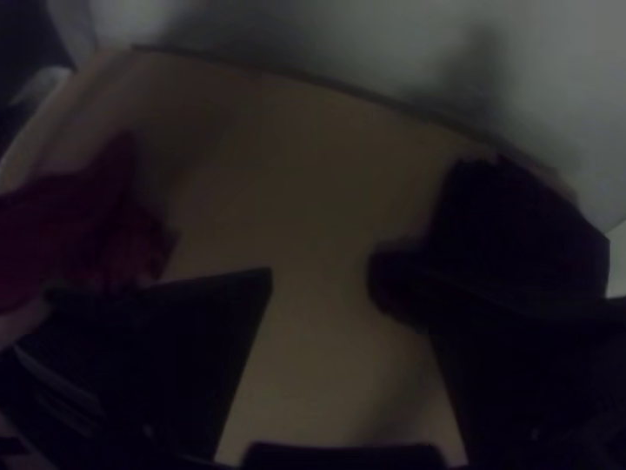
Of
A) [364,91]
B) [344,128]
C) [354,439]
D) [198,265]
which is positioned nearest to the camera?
[354,439]

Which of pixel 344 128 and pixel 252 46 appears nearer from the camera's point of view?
pixel 344 128

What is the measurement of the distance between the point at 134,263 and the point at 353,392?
0.292 m

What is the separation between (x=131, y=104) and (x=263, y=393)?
1.776 feet

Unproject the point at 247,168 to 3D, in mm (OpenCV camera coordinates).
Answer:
(-90, -88, 392)

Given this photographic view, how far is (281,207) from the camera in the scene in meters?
0.368

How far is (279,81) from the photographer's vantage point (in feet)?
1.513

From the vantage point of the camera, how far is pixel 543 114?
0.386 m

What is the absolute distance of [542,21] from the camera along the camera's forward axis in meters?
0.248

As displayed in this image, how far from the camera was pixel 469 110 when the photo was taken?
0.471 meters

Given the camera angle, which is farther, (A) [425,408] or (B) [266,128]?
(B) [266,128]

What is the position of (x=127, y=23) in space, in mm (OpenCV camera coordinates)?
(-619, -627, 627)

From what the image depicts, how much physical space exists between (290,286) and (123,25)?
38.80 inches

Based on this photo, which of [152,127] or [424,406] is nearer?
[424,406]

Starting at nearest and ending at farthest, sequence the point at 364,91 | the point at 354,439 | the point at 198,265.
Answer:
the point at 354,439 < the point at 198,265 < the point at 364,91

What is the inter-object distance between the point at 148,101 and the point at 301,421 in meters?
0.565

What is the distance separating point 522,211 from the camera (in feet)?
0.998

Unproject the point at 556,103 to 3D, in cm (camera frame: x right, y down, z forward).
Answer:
(41.9, -21.8, 34.9)

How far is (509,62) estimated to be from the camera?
342mm

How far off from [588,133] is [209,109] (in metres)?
0.691

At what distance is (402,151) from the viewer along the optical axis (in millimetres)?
395

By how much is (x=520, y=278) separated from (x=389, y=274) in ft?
0.514

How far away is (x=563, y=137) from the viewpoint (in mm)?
396
